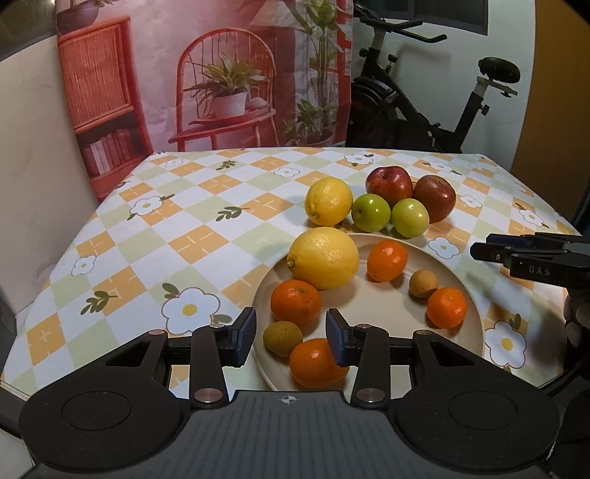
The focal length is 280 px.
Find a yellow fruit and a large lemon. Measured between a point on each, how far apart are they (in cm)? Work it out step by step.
Yellow fruit: pixel (328, 198), depth ~ 30.2 cm
Large lemon: pixel (322, 257), depth ~ 21.8 cm
Gap across the image ~ 6.5 cm
Depth gap = 30.2 - 21.8 = 8.4 cm
Distance = sqrt(gap across the image**2 + depth gap**2) = sqrt(6.5**2 + 8.4**2) = 10.6 cm
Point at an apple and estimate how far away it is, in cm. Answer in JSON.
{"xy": [433, 190], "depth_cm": 31.1}
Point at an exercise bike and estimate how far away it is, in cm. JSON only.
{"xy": [375, 125], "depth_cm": 133.1}
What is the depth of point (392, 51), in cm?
124.9
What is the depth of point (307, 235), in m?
0.23
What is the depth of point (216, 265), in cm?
28.6
